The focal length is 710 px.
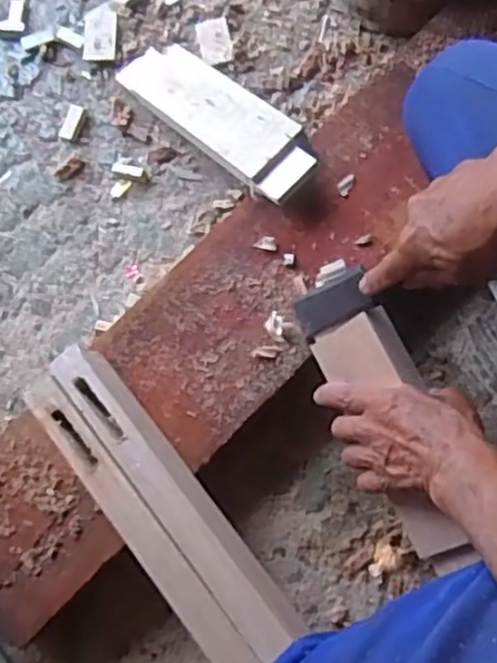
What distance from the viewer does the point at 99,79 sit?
0.802m

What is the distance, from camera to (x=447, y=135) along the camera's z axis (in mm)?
568

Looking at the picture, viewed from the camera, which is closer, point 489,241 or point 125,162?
point 489,241

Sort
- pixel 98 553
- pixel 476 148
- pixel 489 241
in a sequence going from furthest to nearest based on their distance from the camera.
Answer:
pixel 98 553
pixel 476 148
pixel 489 241

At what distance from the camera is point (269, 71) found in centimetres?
77.6

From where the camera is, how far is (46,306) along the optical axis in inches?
30.47

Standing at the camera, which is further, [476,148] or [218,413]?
[218,413]

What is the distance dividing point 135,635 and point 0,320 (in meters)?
0.343

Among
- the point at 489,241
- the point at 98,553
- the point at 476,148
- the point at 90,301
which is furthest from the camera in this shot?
the point at 90,301

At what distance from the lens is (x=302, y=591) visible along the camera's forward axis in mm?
682

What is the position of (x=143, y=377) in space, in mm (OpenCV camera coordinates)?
(-94, 41, 668)

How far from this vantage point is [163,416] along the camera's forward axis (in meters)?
0.659

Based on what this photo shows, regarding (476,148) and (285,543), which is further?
(285,543)

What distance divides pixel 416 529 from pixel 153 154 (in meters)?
0.473

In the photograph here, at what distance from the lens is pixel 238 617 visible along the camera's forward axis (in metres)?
0.549

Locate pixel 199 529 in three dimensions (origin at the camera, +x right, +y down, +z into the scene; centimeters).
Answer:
(-3.7, 15.5, 57.4)

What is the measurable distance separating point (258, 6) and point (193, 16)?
7.4 cm

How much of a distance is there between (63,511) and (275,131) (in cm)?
39.5

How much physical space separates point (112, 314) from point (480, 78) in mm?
429

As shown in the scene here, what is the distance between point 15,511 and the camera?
0.664 meters

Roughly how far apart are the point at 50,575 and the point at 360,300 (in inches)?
14.18

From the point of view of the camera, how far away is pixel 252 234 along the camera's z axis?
67.6cm

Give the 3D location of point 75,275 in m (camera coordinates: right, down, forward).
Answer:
(-0.180, -0.061, 0.776)
